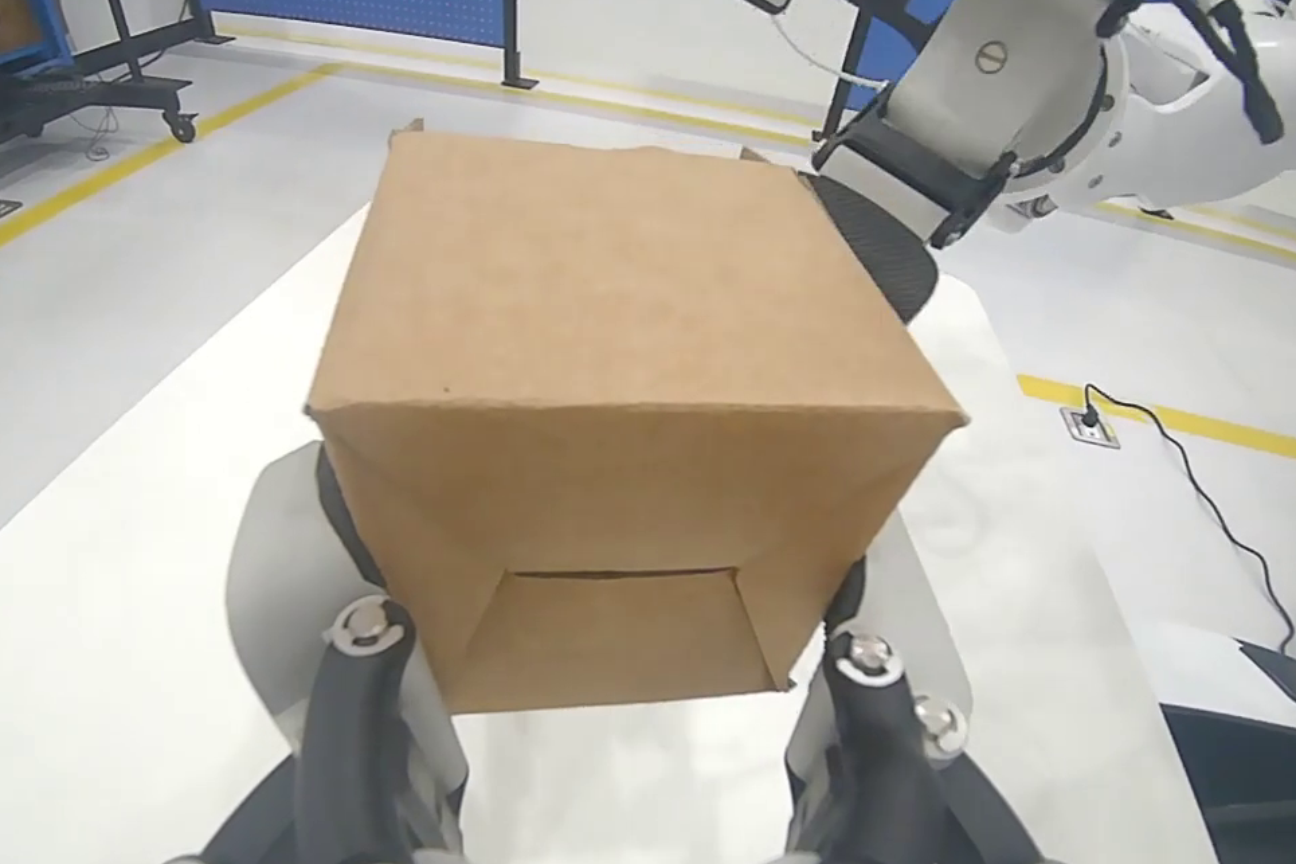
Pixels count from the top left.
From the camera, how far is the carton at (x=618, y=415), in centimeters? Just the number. 7.5
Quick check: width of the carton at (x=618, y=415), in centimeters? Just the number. 7.8
